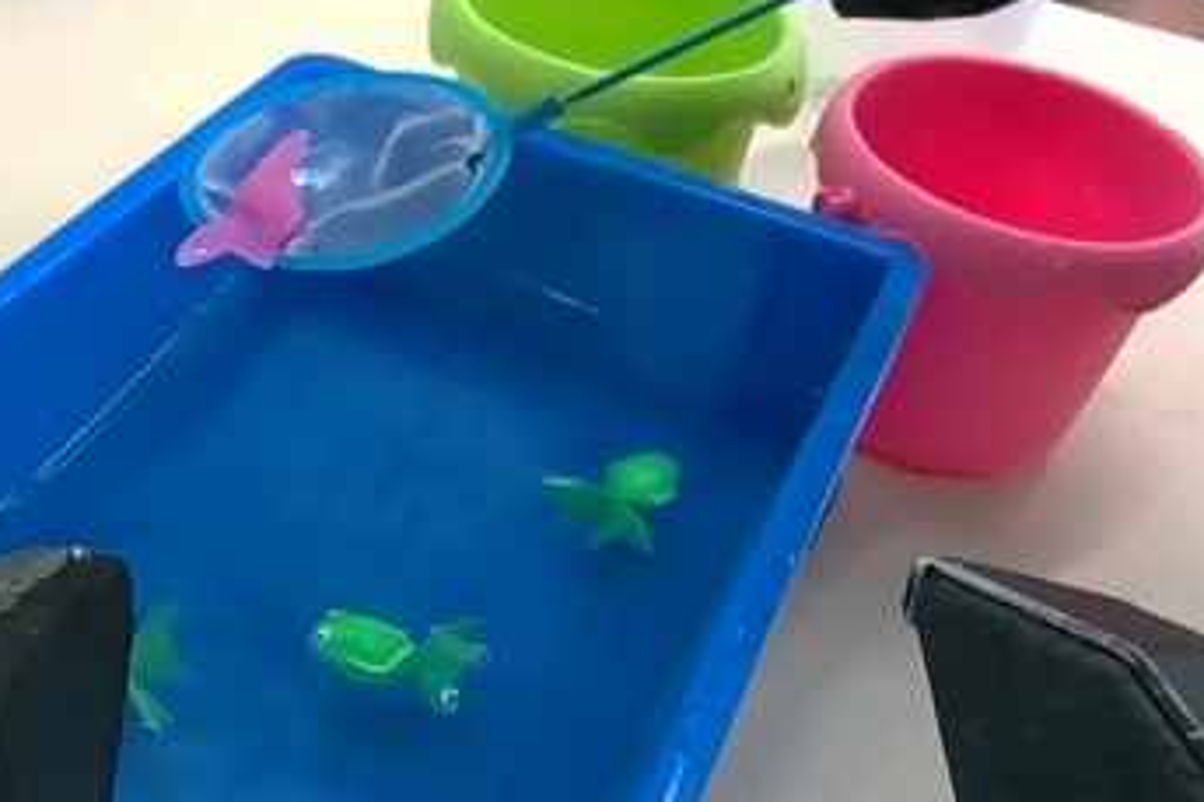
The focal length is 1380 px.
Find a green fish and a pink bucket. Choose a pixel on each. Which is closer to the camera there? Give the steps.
Green fish: pixel (638, 485), depth ~ 37.1 cm
Pink bucket: pixel (1058, 208), depth ~ 42.9 cm
Comparison: 37.1 < 42.9
Answer: green fish
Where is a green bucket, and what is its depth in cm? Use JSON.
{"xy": [600, 12], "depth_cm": 46.9}
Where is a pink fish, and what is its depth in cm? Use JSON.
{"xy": [264, 222], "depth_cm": 32.4}
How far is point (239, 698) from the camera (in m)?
0.304
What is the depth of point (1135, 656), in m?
0.073
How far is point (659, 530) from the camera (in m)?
0.367
